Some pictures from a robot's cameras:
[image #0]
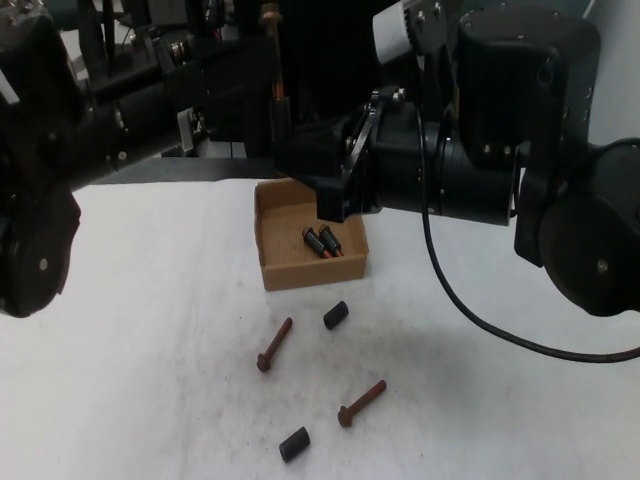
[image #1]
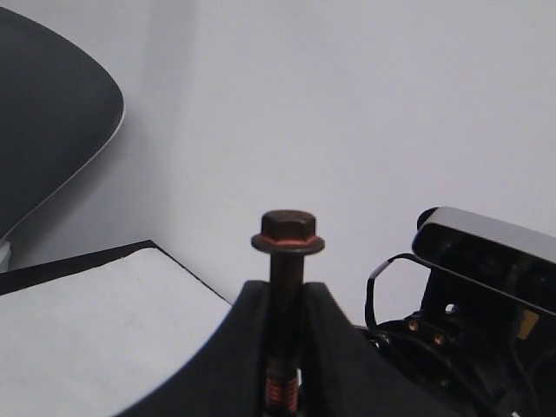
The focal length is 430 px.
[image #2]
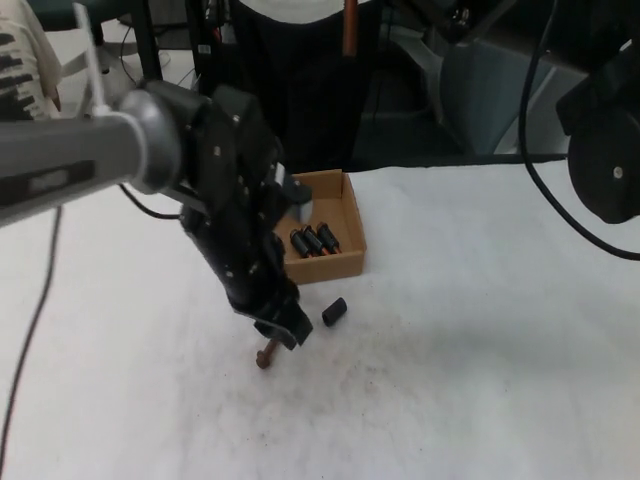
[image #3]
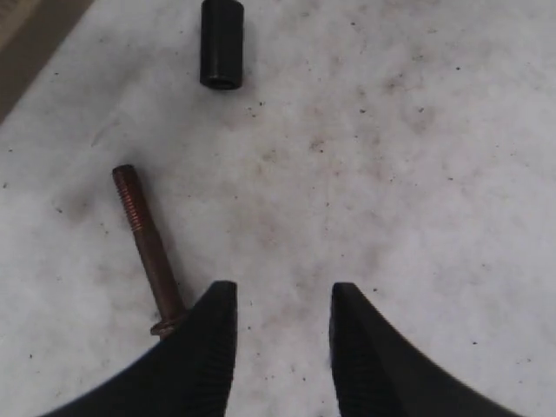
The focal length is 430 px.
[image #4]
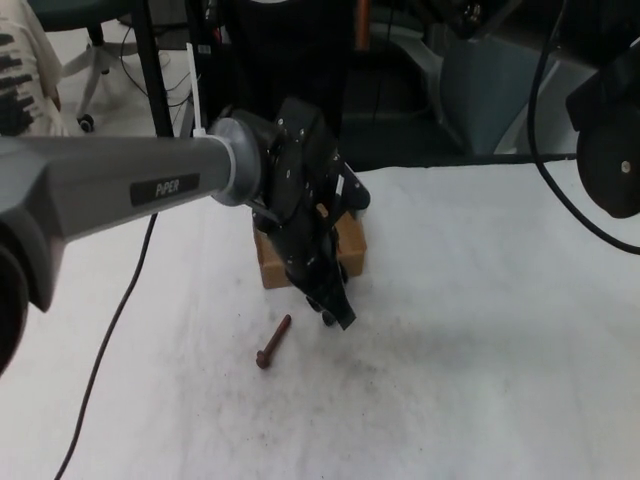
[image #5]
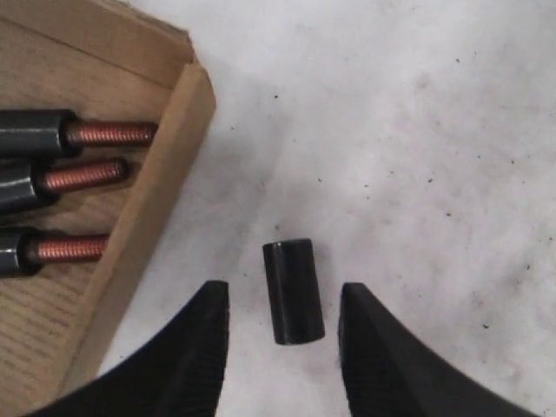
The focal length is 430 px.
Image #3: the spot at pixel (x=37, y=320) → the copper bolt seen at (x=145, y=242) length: 2.0 inches.
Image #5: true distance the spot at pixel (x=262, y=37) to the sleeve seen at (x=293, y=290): 3.9 inches.
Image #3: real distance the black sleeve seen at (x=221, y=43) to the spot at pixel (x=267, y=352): 5.2 inches.
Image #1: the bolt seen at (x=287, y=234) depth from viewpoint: 4.3 inches.
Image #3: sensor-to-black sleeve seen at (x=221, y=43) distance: 6.8 inches.
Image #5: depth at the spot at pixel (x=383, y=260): 6.3 inches.
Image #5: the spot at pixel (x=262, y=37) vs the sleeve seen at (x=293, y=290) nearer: The sleeve seen at (x=293, y=290).
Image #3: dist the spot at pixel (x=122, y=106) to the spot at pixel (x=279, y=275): 3.9 inches.
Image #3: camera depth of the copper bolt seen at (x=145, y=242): 6.7 inches.
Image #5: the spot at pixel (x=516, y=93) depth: 6.5 inches.
